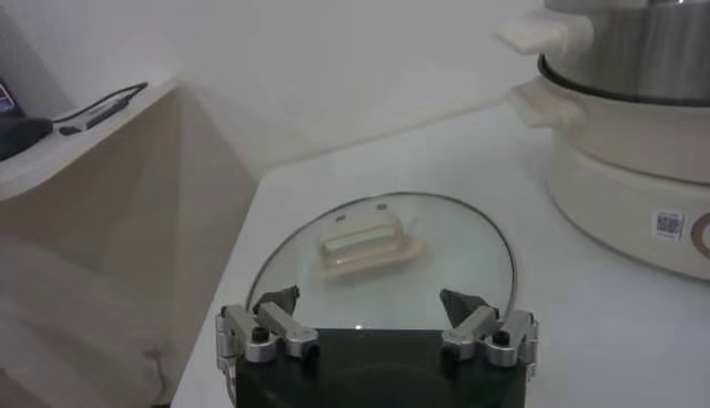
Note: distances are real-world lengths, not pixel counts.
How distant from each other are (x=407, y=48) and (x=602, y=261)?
1.379ft

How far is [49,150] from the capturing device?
0.390 metres

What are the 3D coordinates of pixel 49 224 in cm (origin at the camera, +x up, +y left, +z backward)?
(-4.1, 67.1, -78.8)

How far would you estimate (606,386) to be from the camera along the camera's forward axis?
0.248m

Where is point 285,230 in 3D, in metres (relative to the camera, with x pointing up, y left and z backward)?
(-0.034, 0.101, -0.517)

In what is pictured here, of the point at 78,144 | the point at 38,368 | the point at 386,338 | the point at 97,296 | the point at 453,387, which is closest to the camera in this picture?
the point at 453,387

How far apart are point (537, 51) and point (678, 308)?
0.220 m

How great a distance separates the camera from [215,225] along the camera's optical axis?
30.84 inches

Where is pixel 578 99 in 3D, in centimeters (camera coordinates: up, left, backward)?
(8.1, -17.0, -27.7)

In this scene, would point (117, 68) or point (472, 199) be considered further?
point (117, 68)

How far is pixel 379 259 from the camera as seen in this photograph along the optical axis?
35.9 centimetres

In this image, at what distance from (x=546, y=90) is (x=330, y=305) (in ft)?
0.939

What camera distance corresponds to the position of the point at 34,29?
57.6 cm

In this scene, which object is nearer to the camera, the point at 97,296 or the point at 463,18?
the point at 463,18

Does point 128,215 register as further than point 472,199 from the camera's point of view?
Yes

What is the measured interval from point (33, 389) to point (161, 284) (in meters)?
0.519

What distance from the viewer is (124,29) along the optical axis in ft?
1.884

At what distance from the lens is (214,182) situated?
0.725 meters

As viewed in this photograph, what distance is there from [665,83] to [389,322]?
10.69 inches

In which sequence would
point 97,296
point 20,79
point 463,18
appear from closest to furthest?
1. point 463,18
2. point 20,79
3. point 97,296

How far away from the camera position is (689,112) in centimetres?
22.1

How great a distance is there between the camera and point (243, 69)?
0.605 metres

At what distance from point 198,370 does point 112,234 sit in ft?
1.926
